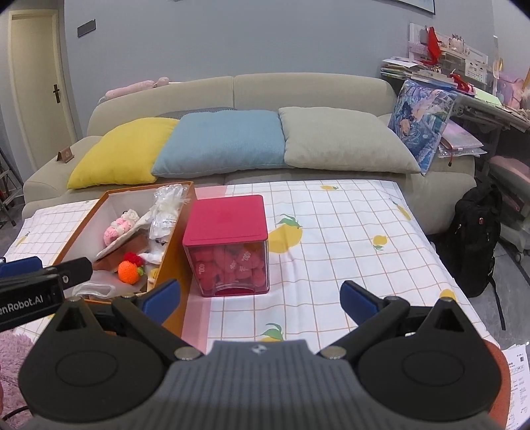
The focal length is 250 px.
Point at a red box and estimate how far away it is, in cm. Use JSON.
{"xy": [225, 237], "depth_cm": 33.5}
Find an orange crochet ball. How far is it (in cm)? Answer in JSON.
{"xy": [128, 271], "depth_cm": 36.4}
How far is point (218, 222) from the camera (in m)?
0.36
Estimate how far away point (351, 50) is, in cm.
120.6
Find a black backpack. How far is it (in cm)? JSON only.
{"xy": [466, 247], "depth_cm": 65.8}
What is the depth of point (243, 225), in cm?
35.5
